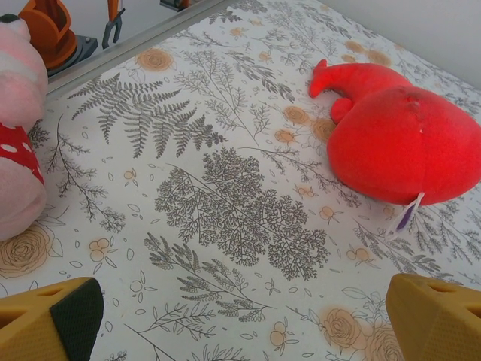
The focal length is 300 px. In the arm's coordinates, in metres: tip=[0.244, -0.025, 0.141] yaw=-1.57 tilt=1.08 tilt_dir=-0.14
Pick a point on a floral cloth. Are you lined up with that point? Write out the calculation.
Floral cloth: pixel (196, 195)
Where the gripper would land if lowered vertically: (196, 343)
Gap right in the picture ≈ -0.008 m
Gap up in the picture ≈ 0.114 m
Picture right, in the arm's axes = (cos(yaw), sin(yaw)) = (cos(-1.57), sin(-1.57)) = (0.001, -1.000)
Picture up, in the arm's axes = (-sin(yaw), cos(yaw)) = (1.000, 0.001)
Move = gap right × picture right + gap up × picture up = -0.008 × (0.001, -1.000) + 0.114 × (1.000, 0.001) = (0.114, 0.008) m
Goal = tip + move = (0.244, -0.025) + (0.114, 0.008) = (0.358, -0.017) m
Distance to move = √(0.114² + 0.008²) = 0.114 m
Lined up (within 0.02 m)? 0.114 ≥ 0.02, so no
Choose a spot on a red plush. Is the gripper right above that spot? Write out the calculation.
Red plush: pixel (403, 143)
Where the gripper would land if lowered vertically: (196, 343)
Gap right in the picture ≈ 0.140 m
Gap up in the picture ≈ 0.128 m
Picture right, in the arm's axes = (cos(yaw), sin(yaw)) = (cos(-1.57), sin(-1.57)) = (0.001, -1.000)
Picture up, in the arm's axes = (-sin(yaw), cos(yaw)) = (1.000, 0.001)
Move = gap right × picture right + gap up × picture up = 0.140 × (0.001, -1.000) + 0.128 × (1.000, 0.001) = (0.128, -0.140) m
Goal = tip + move = (0.244, -0.025) + (0.128, -0.140) = (0.372, -0.165) m
Distance to move = √(0.128² + (-0.140)²) = 0.190 m
Lined up (within 0.02 m)? 0.190 ≥ 0.02, so no
